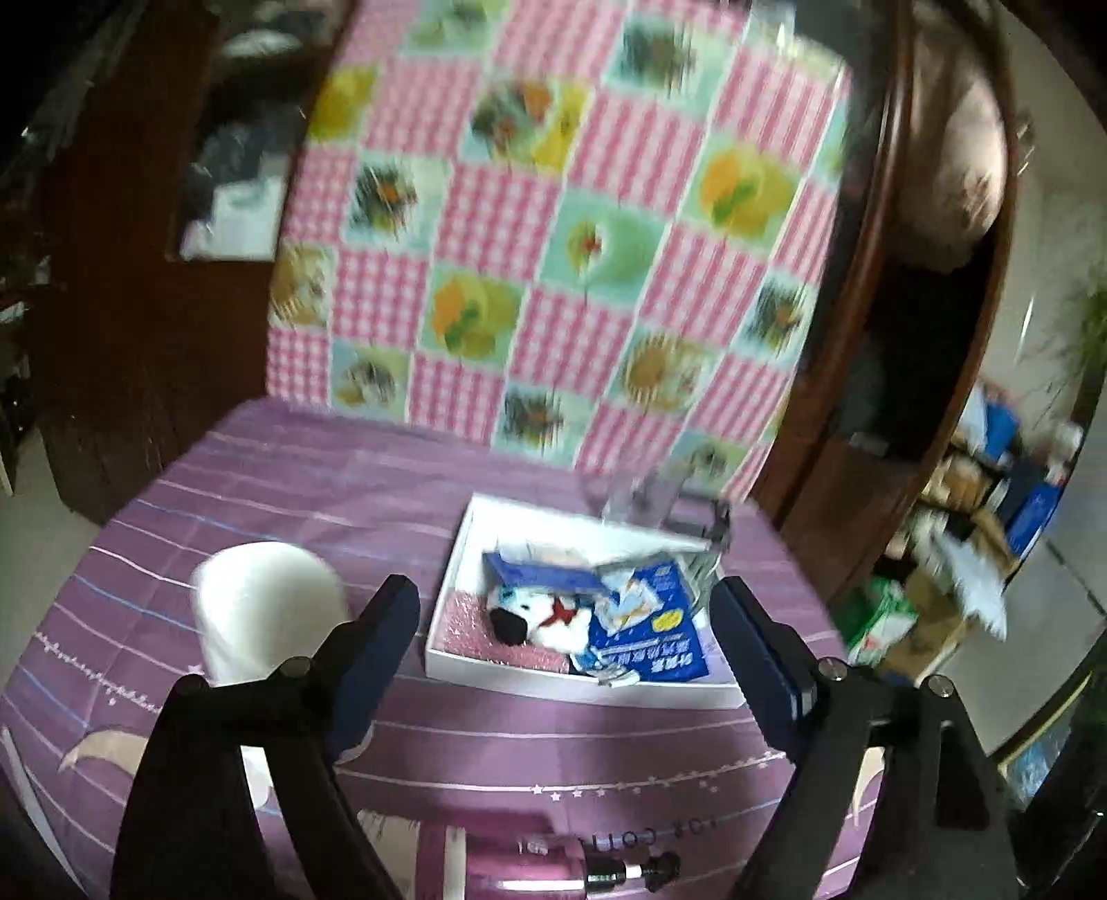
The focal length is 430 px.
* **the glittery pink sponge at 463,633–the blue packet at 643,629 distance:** 14.8 centimeters
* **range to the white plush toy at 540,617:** 29.3 centimeters
